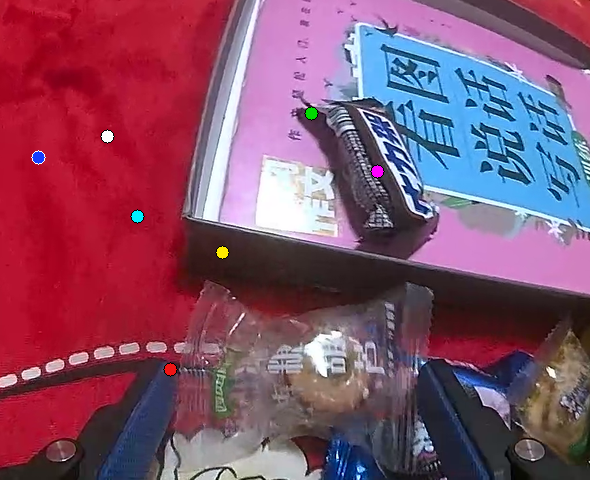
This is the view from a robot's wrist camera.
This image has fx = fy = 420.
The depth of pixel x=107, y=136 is 6 in.
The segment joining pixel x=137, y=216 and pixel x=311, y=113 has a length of 4 in.
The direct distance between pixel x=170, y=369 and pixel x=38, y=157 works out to 4 in.
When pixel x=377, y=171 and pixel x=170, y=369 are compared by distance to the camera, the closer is pixel x=170, y=369.
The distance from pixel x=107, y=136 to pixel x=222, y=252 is 3 in.
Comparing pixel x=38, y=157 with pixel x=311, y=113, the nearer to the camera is pixel x=38, y=157.
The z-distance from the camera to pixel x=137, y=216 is 6 in.
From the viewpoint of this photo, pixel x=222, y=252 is 5 in away.
